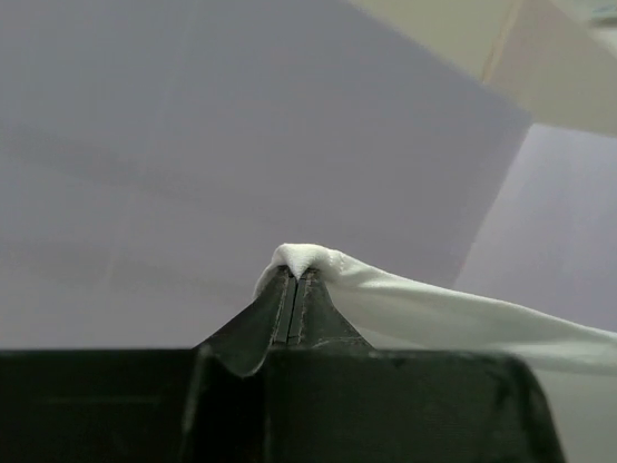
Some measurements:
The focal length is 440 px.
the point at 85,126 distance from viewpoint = 26.2 in.
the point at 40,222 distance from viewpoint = 27.2 in.
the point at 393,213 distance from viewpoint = 38.2 in.
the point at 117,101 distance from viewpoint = 26.4 in.
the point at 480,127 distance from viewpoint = 38.8 in.
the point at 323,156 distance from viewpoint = 33.3 in.
